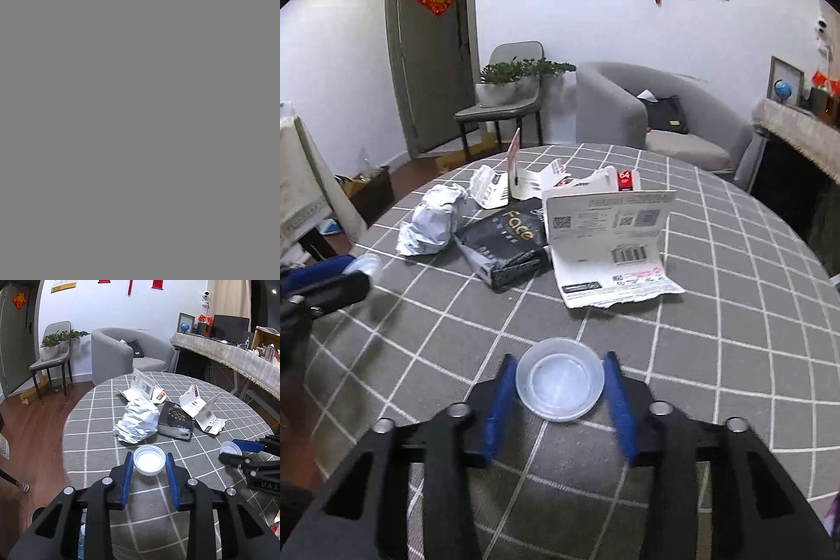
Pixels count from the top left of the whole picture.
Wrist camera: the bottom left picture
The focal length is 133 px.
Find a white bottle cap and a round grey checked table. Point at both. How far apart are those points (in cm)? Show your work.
White bottle cap: pixel (149, 460), depth ≈ 12.3 cm
Round grey checked table: pixel (98, 434), depth ≈ 18.1 cm
Offset across the image ≈ 7.6 cm
Depth offset = 18.1 - 12.3 = 5.8 cm
Distance = √(offset across the image² + depth offset²) = √(7.6² + 5.8²) = 9.6 cm
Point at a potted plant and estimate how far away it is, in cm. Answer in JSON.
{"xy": [52, 350], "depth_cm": 86.3}
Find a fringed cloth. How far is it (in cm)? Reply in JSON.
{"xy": [247, 361], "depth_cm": 65.0}
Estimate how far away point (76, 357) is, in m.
1.266
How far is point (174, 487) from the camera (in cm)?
7.6
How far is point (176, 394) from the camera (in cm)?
30.7
